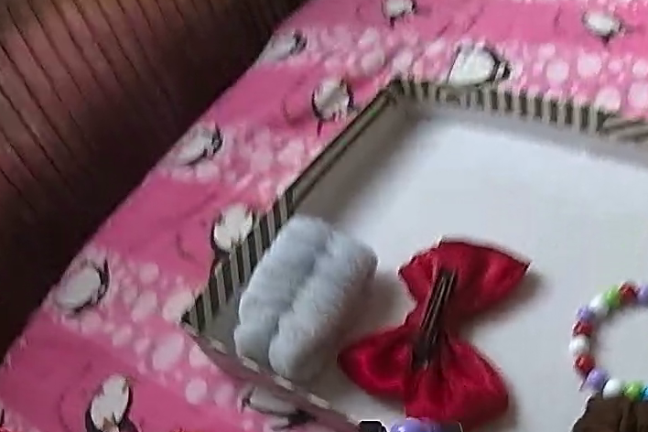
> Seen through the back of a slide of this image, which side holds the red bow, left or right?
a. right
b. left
b.
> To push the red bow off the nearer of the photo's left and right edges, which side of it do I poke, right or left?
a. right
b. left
b.
